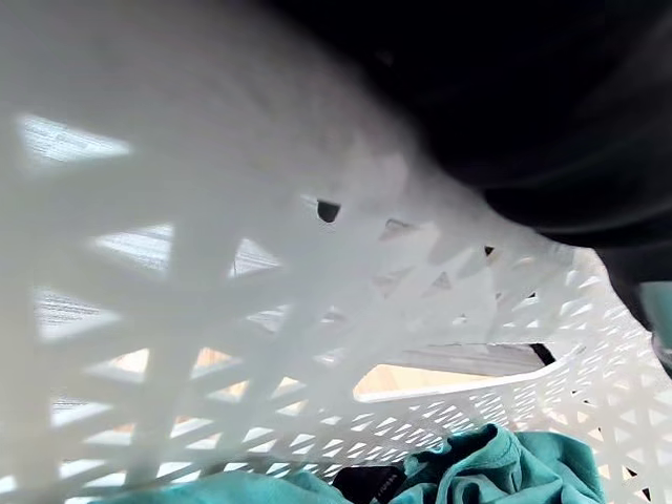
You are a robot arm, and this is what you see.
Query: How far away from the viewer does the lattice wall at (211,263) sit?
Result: 0.053 m
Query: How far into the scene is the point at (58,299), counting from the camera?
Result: 0.048 m
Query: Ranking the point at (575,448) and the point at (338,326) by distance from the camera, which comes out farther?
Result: the point at (575,448)
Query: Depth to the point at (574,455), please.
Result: 0.194 m
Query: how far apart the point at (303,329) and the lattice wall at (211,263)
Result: 0.028 m
